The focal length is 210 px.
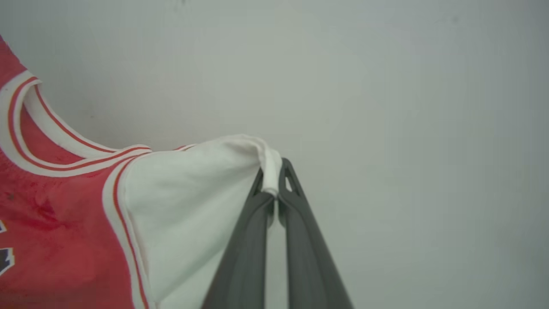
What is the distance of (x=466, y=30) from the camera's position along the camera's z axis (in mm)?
239

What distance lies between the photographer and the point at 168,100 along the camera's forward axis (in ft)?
1.093

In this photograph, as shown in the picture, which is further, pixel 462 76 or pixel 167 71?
pixel 167 71

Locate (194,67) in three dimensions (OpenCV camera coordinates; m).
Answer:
(-0.120, -0.127, 0.314)

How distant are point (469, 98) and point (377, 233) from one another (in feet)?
0.870

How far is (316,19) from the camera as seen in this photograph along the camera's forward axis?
269 millimetres

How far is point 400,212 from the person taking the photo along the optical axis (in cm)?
36.9

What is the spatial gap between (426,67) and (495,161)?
16.3cm

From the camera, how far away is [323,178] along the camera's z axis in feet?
1.186

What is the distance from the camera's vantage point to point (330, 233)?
0.398m

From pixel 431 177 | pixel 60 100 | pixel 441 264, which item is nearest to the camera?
pixel 431 177

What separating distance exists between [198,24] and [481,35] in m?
0.359

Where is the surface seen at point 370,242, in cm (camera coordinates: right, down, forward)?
(18.6, 17.4, 40.2)

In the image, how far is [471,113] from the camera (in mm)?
266

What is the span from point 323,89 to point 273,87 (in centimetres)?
7.3

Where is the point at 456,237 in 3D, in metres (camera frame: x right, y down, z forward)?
(0.303, 0.141, 0.337)

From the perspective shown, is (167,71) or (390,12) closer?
(390,12)

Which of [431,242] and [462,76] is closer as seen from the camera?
[462,76]

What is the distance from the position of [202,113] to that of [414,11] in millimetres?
318

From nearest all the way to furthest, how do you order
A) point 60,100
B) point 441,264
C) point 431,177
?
point 431,177
point 60,100
point 441,264

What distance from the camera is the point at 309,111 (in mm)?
323

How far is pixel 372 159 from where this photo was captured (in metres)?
0.332

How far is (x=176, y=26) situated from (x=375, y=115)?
0.308m
